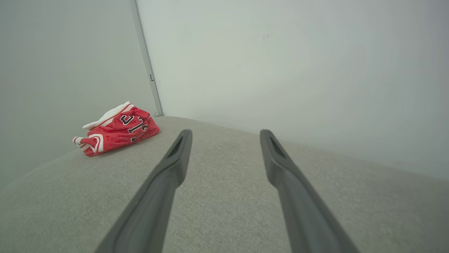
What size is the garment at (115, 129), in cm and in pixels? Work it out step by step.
Real span ≈ 19.0 cm
Edge pixels: (80, 147), (149, 114)
Span in pixels = √((149 - 80)² + (147 - 114)²) = 76 px
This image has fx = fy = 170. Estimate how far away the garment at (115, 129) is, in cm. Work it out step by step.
Distance from the camera = focal length · real span / span in pixels = 170 · 19.0 / 76 = 42.5 cm
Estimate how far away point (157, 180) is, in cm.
7.4
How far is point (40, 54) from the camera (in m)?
0.57
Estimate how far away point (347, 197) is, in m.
0.25
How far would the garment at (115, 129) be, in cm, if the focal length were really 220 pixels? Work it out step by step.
Distance from the camera = focal length · real span / span in pixels = 220 · 19.0 / 76 = 55.0 cm
